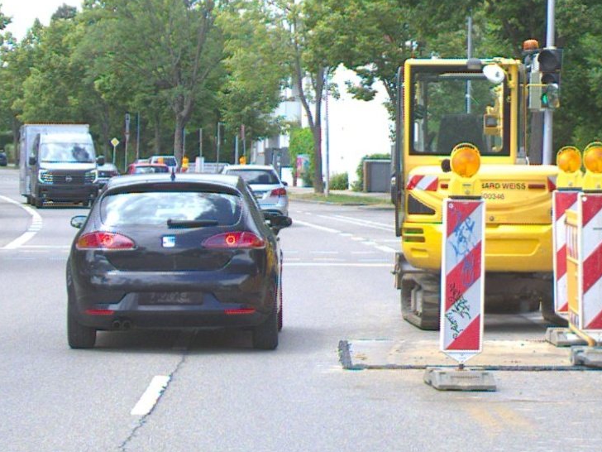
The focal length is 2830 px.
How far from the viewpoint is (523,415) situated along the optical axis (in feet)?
57.4

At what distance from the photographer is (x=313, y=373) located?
818 inches

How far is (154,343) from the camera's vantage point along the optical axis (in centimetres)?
2418

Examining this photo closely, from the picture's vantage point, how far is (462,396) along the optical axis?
18.8m

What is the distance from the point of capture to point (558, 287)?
26.7 metres

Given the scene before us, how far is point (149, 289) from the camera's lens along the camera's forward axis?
22105mm

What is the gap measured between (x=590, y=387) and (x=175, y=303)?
12.5 ft

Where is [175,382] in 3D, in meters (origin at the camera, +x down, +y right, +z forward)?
(1.09, -0.88, 19.99)

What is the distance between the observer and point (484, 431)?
649 inches

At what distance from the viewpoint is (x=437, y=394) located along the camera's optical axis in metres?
19.0

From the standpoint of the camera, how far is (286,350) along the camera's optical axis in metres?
22.6

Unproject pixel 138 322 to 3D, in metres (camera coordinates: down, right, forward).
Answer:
(0.75, -1.28, 22.33)

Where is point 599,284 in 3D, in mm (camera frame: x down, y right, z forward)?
(475, 2442, 23230)
